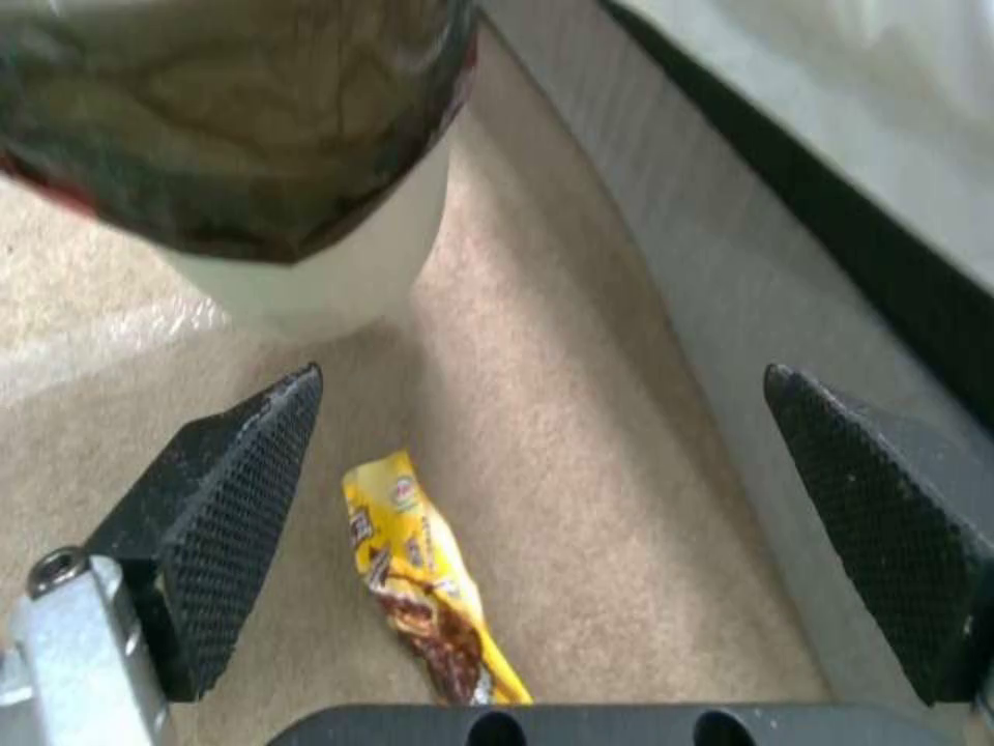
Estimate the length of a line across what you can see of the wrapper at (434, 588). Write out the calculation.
True span ≈ 7.2 cm
Edge pixels: (385, 612), (469, 572)
Apparent span = √((469 − 385)² + (612 − 572)²) = 93 px
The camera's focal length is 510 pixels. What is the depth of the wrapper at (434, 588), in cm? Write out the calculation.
Depth = focal length × true span / apparent span = 510 × 7.2 / 93 = 39.5 cm
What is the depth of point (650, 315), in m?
0.598
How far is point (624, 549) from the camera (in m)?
0.457
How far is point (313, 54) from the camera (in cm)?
15.6
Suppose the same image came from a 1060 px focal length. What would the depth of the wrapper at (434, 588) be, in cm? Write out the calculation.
Depth = focal length × true span / apparent span = 1060 × 7.2 / 93 = 82.1 cm
